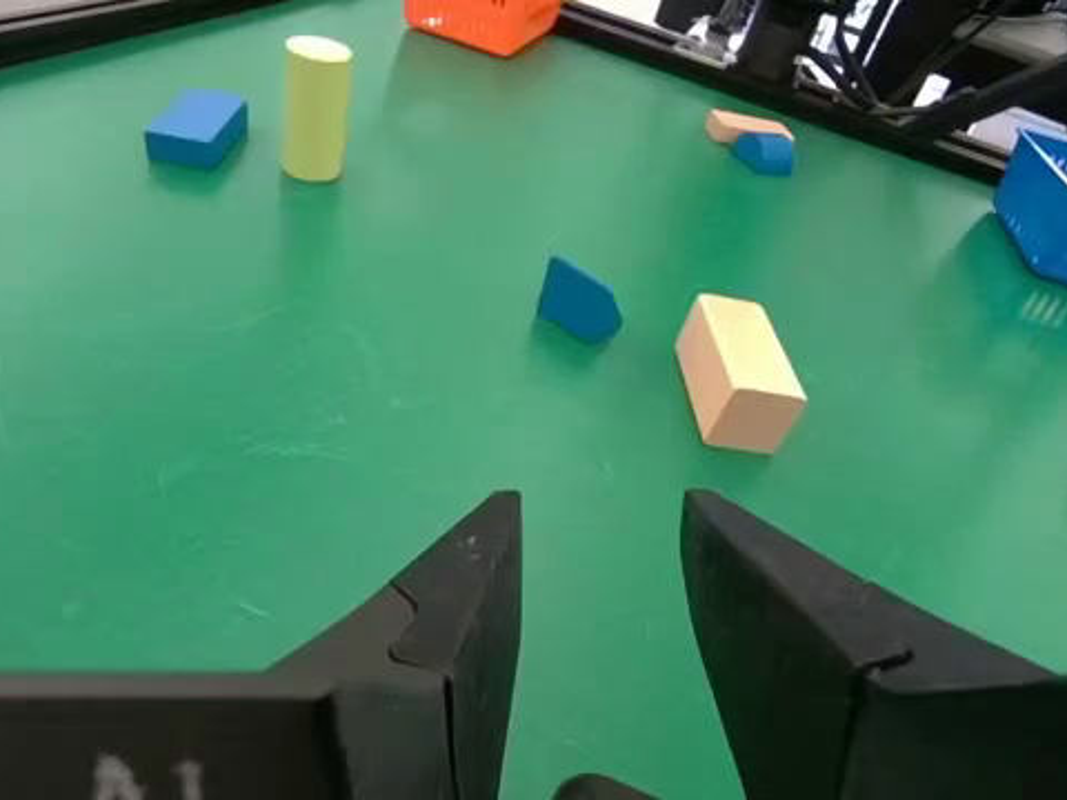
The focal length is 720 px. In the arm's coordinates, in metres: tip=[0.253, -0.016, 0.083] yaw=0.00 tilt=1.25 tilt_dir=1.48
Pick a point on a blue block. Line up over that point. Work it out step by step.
Blue block: at (196, 132)
Where the gripper would land: (474, 784)
Gap right in the image ≈ -0.156 m
Gap up in the image ≈ 0.274 m
Image right, in the arm's axes = (cos(yaw), sin(yaw)) = (cos(0.00), sin(0.00)) = (1.000, 0.000)
Image up, in the arm's axes = (-sin(yaw), cos(yaw)) = (0.000, 1.000)
Move = gap right × image right + gap up × image up = -0.156 × (1.000, 0.000) + 0.274 × (0.000, 1.000) = (-0.156, 0.274) m
Goal = tip + move = (0.253, -0.016) + (-0.156, 0.274) = (0.097, 0.258) m
Distance to move = √((-0.156)² + 0.274²) = 0.315 m
Lined up to begin with (within 0.02 m)? 0.315 ≥ 0.02, so no
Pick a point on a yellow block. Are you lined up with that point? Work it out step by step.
Yellow block: at (318, 56)
Where the gripper would land: (474, 784)
Gap right in the image ≈ -0.103 m
Gap up in the image ≈ 0.277 m
Image right, in the arm's axes = (cos(yaw), sin(yaw)) = (cos(0.00), sin(0.00)) = (1.000, 0.000)
Image up, in the arm's axes = (-sin(yaw), cos(yaw)) = (0.000, 1.000)
Move = gap right × image right + gap up × image up = -0.103 × (1.000, 0.000) + 0.277 × (0.000, 1.000) = (-0.103, 0.277) m
Goal = tip + move = (0.253, -0.016) + (-0.103, 0.277) = (0.150, 0.261) m
Distance to move = √((-0.103)² + 0.277²) = 0.296 m
Lined up (within 0.02 m)? 0.296 ≥ 0.02, so no
